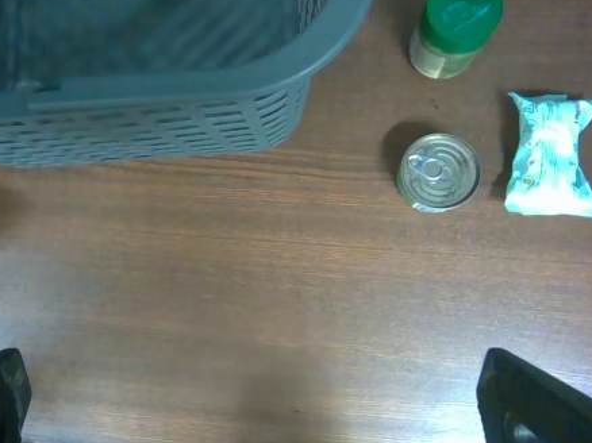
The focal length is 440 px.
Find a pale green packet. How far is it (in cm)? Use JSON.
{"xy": [550, 155], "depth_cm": 41.8}
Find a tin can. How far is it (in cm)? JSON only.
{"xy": [439, 173], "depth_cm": 43.0}
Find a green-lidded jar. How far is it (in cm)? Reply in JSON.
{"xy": [450, 26], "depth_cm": 39.3}
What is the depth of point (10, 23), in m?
0.517
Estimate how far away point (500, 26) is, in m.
0.471
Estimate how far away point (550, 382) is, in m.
0.075
